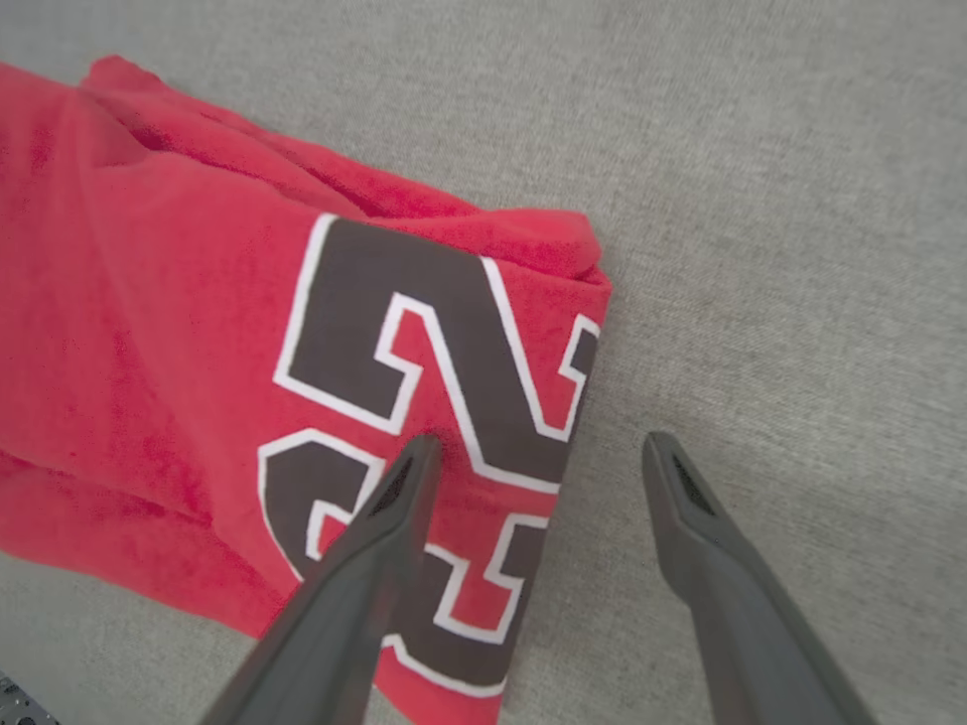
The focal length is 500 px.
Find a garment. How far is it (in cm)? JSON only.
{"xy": [200, 308], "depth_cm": 10.8}
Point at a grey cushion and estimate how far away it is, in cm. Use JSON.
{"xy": [867, 174], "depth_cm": 13.9}
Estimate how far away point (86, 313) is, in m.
0.128
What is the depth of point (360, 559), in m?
0.073
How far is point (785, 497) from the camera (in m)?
0.127
